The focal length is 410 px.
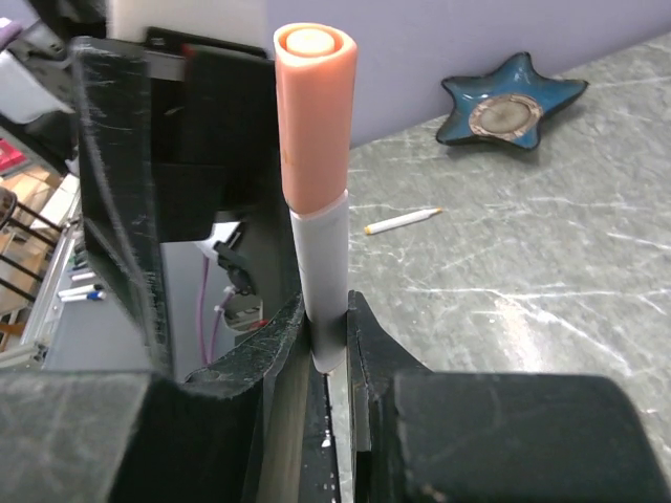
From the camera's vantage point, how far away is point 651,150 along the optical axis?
20.67 inches

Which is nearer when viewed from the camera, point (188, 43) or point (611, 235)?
point (188, 43)

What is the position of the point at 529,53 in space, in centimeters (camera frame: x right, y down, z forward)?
(29.9, -31.2, 65.3)

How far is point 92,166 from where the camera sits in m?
0.155

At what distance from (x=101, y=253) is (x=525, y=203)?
508 millimetres

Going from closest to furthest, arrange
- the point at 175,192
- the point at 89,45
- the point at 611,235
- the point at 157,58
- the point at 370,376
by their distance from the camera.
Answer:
the point at 370,376 < the point at 89,45 < the point at 157,58 < the point at 175,192 < the point at 611,235

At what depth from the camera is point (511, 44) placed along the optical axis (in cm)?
65.3

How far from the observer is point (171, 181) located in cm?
18.3

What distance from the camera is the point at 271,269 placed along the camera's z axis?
0.193 meters

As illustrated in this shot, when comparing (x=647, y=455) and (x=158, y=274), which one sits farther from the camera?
(x=158, y=274)

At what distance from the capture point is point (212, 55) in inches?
6.06

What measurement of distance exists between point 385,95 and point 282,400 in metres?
0.691

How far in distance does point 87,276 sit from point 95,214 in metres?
0.718

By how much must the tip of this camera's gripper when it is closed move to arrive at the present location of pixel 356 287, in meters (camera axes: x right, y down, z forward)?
(0.024, 0.034, 0.416)

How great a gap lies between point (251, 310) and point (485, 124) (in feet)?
1.499

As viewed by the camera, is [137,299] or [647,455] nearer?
[647,455]

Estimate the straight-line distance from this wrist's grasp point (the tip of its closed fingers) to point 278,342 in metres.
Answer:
0.054

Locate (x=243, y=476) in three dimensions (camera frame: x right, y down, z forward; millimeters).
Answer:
(-15, 34, 60)

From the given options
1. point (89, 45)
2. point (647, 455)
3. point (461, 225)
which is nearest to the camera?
point (647, 455)

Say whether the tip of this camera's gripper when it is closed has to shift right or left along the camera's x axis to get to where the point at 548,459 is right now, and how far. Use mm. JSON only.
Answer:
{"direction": "right", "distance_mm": 21}

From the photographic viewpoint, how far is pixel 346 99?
0.066 m

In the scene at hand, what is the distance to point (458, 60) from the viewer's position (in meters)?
0.663

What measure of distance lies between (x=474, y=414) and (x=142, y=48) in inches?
6.32

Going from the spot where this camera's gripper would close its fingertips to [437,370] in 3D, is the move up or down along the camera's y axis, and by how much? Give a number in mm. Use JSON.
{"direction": "down", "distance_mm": 118}

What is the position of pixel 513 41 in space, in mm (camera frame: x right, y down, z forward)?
(270, -330, 649)

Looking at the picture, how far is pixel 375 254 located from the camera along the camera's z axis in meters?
0.586
